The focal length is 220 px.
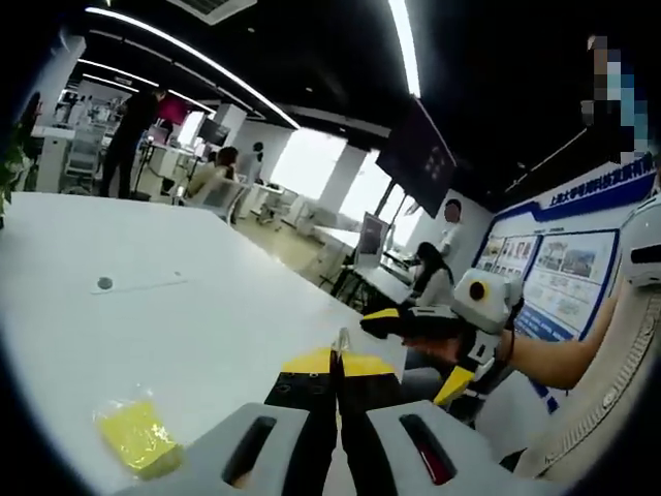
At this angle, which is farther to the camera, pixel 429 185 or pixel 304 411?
pixel 429 185

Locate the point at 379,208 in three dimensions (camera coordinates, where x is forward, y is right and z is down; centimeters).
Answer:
(104.3, 22.0, -19.5)

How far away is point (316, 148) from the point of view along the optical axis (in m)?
5.282

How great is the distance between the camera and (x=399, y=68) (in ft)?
6.185

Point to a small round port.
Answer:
(104,282)

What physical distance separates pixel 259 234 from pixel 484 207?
477.7cm

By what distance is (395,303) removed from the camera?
2.605 ft

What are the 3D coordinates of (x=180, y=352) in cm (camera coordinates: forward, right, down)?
(27.2, -26.3, 17.9)

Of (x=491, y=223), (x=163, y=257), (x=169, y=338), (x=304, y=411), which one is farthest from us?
(x=491, y=223)

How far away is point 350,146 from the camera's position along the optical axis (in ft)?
16.566

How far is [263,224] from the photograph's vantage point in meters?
4.658

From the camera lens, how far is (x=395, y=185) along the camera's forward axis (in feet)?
3.344

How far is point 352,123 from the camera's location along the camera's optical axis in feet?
13.109

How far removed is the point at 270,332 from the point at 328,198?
4920 mm

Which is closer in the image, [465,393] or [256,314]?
[256,314]

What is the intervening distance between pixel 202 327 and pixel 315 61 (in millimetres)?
3526

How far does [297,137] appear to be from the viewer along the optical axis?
5.426m

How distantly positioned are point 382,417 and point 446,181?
48.73 inches
